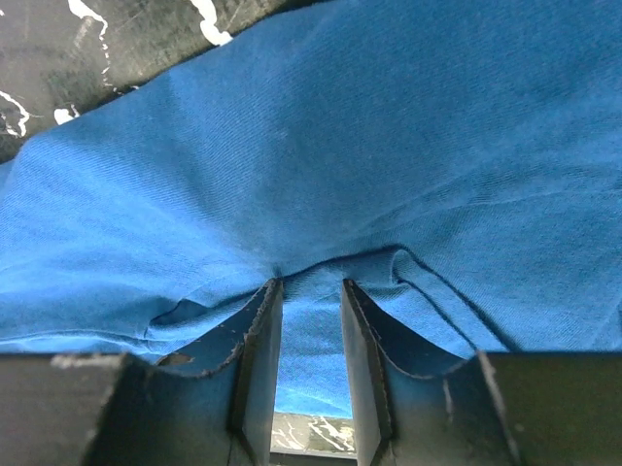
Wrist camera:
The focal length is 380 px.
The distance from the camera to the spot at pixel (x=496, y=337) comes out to 142 mm.
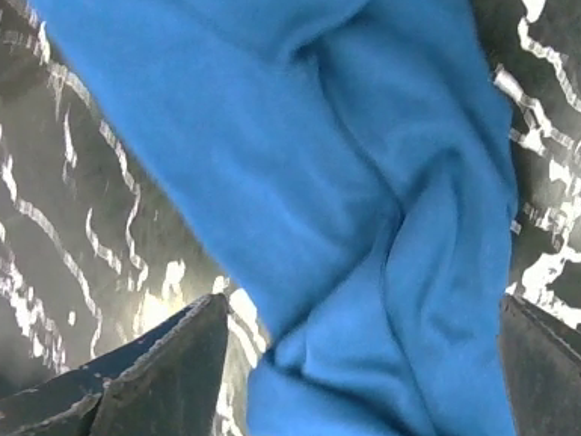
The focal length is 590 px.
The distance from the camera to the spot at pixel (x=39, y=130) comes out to 380 mm.
